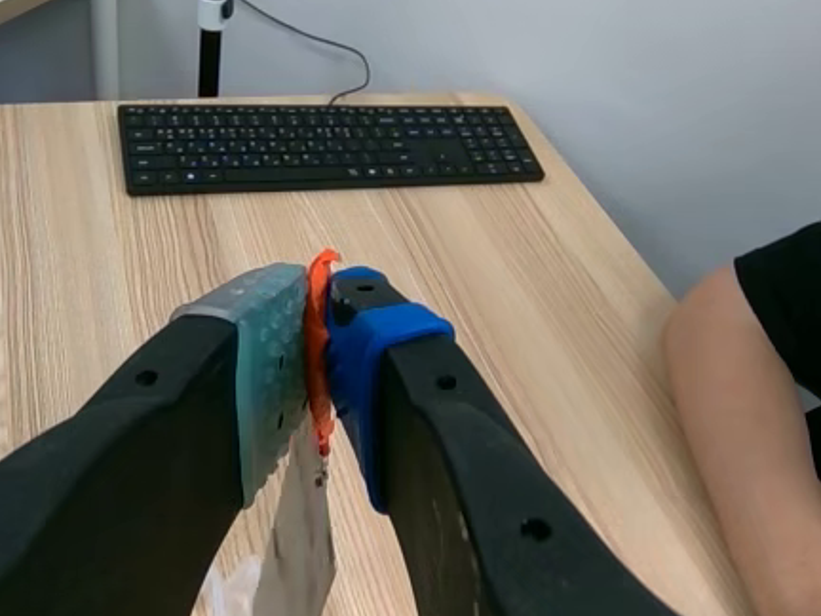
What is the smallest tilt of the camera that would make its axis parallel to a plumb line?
44°

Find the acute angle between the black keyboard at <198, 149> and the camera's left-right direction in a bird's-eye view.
18°

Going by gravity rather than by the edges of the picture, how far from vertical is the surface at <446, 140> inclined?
88°

